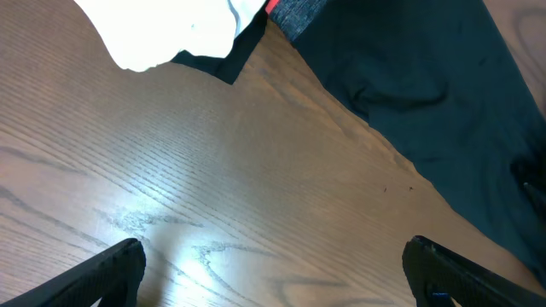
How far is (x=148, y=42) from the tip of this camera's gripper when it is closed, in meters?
0.241

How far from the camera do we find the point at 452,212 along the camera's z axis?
40.0 centimetres

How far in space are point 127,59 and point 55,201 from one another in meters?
0.187

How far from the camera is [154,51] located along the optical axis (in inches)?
10.29

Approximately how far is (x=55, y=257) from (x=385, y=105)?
43.7 cm

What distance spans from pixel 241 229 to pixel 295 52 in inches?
8.96

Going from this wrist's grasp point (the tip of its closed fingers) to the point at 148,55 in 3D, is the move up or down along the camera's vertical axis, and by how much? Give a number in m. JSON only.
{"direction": "up", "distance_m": 0.128}

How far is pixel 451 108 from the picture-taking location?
0.362 meters

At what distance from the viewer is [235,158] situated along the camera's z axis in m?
0.335

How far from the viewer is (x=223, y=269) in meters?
0.359

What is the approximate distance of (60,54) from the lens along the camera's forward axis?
0.285 meters

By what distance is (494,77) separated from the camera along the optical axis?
364mm

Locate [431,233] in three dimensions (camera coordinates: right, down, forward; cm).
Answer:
(22.6, 11.6, 40.0)

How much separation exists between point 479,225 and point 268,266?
0.315 metres

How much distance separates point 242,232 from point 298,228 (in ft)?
0.238

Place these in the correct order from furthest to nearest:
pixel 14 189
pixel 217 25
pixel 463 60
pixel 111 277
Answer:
1. pixel 463 60
2. pixel 14 189
3. pixel 217 25
4. pixel 111 277

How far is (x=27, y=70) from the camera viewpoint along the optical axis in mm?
283

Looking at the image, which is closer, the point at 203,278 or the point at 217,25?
the point at 217,25

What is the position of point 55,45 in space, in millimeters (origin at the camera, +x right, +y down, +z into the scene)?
(-227, -112, 283)

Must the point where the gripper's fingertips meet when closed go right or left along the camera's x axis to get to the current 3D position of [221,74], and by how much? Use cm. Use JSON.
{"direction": "left", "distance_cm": 5.7}

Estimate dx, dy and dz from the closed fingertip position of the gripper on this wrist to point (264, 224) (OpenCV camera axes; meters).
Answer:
(-0.013, 0.057, 0.261)

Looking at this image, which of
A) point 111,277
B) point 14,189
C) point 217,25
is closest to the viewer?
point 111,277

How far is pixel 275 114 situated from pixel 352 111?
97 mm

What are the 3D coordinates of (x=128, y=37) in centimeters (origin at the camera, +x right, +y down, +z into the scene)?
(-13.6, -10.7, 25.3)

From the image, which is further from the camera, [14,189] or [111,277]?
[14,189]

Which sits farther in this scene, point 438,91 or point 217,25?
point 438,91

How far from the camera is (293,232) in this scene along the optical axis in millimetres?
365
